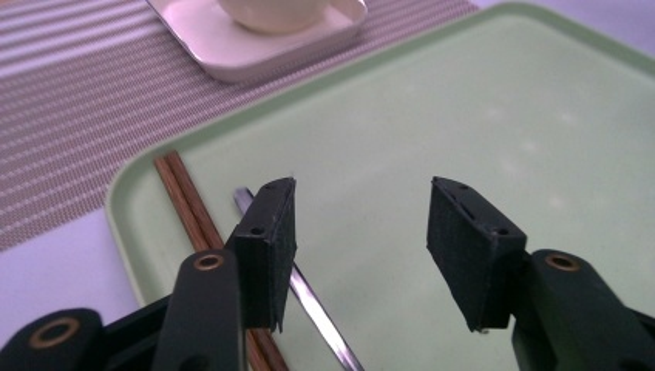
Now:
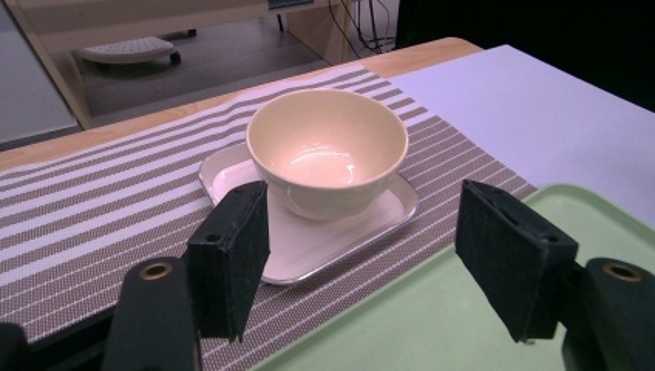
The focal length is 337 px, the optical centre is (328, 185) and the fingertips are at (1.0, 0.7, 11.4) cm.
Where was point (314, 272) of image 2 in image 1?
[260, 59]
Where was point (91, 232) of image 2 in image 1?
[27, 56]
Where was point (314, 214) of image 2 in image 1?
[264, 23]
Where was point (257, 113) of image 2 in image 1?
out of view
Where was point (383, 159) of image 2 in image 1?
out of view
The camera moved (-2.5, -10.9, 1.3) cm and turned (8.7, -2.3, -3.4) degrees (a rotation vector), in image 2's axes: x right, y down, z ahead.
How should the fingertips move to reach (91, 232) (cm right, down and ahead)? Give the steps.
In image 1: (27, 56)
Lens distortion: small
Corrected for the turn = (27, 56) rotated by (-8.7, 2.3, 3.4) degrees = (70, 99)
Parallax in y = 99 − 232 = -133 px
Pixels from centre = 99 − 185 = -86 px
Depth = (focal length × move down − pixels from centre × move ahead) / parallax = (337 × (-10.9) − (-86) × 1.3) / (-133) = (-3673.3 − (-111.8)) / (-133) = -3561.5 / (-133) = 26.8 cm
Right of the camera ≈ -19.0 cm
Down from the camera ≈ 3.8 cm
From the fingertips = (right, down, depth) − fingertips = (-19.0, 3.8, 26.8) − (1.0, 0.7, 11.4) = (-20.0, 3.1, 15.4) cm
Between the fingers? no
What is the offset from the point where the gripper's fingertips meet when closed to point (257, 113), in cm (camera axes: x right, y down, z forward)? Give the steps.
In image 1: out of view, so can't triangulate
Estimated depth ≈ 26.1 cm
Right of the camera = (x − centre x) × depth / focal length = (257 − 328) × 26.1 / 337 = -5.5 cm
Down from the camera = (y − centre y) × depth / focal length = (113 − 185) × 26.1 / 337 = -5.6 cm
From the fingertips = (right, down, depth) − fingertips = (-5.5, -5.6, 26.1) − (1.0, 0.7, 11.4) = (-6.5, -6.3, 14.7) cm
Between the fingers? no
